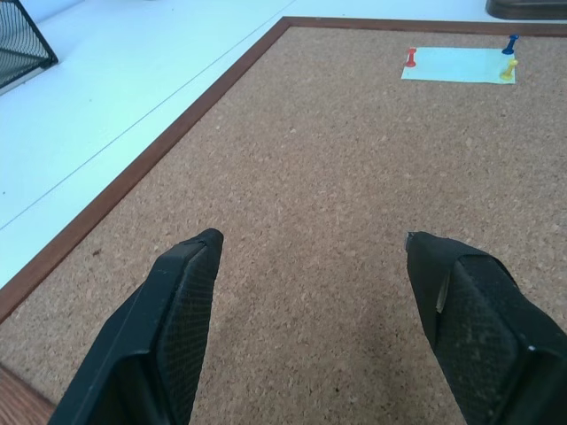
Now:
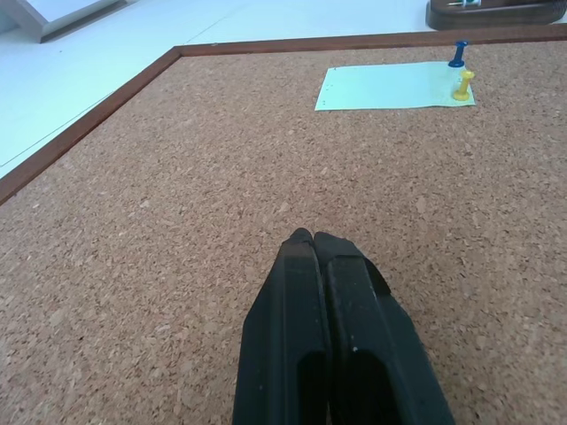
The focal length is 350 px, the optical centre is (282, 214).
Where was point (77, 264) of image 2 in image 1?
[260, 160]
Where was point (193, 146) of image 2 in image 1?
[317, 97]
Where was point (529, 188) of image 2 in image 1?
[536, 137]
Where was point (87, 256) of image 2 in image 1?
[264, 156]
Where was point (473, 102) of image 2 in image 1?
[514, 81]
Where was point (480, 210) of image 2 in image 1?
[503, 147]
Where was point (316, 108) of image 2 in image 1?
[402, 77]
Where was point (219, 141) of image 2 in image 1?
[335, 95]
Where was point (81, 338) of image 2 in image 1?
[276, 194]
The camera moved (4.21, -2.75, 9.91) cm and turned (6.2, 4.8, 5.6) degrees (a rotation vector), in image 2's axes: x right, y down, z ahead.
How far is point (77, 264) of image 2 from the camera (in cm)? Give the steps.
Match in image 1: (260, 160)
Lens distortion: small
Corrected for the turn = (260, 160) rotated by (-6.2, -4.8, -5.6) degrees = (227, 202)
Parallax in x = 227 − 77 = 150 px
Pixels from centre = 227 − 282 = -55 px
Depth = (focal length × move right − pixels from centre × move ahead) / parallax = (350 × 4.21 − (-55) × 9.91) / 150 = (1473.5 − (-545.05)) / 150 = 2018.55 / 150 = 13.5 cm
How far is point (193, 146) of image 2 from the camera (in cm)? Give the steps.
Match in image 1: (317, 97)
Lens distortion: small
Corrected for the turn = (317, 97) rotated by (-6.2, -4.8, -5.6) degrees = (278, 137)
Parallax in x = 278 − 193 = 85 px
Pixels from centre = 278 − 282 = -4 px
Depth = (focal length × move right − pixels from centre × move ahead) / parallax = (350 × 4.21 − (-4) × 9.91) / 85 = (1473.5 − (-39.64)) / 85 = 1513.14 / 85 = 17.8 cm
